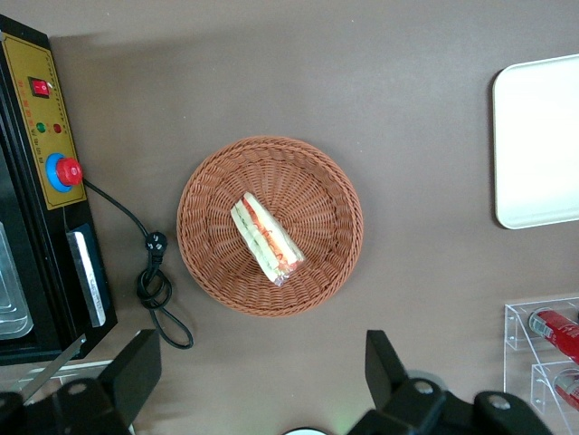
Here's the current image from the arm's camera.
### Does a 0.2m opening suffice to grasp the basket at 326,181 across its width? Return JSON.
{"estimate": false}

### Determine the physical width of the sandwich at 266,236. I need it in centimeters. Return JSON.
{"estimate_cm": 5.9}

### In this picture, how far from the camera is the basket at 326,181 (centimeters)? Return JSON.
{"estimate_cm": 56.2}

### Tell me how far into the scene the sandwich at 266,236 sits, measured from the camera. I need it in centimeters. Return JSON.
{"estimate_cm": 51.6}

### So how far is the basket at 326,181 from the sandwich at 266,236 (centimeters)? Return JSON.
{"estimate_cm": 13.4}

